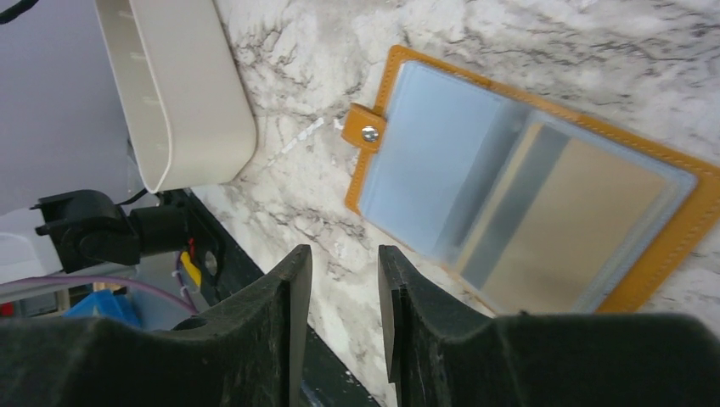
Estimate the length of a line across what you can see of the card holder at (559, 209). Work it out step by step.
Physical span ≈ 16.1 cm
Edge pixels: (344, 137), (675, 265)
Span in pixels = √((675 − 344)² + (265 − 137)²) = 355 px
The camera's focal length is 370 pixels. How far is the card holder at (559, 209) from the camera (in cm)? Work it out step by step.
Depth = focal length × physical span / span in pixels = 370 × 16.1 / 355 = 16.8 cm
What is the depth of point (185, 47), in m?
0.318
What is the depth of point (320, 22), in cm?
26.1
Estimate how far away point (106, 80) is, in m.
0.593
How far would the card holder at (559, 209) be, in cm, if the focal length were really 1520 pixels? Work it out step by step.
Depth = focal length × physical span / span in pixels = 1520 × 16.1 / 355 = 68.9 cm
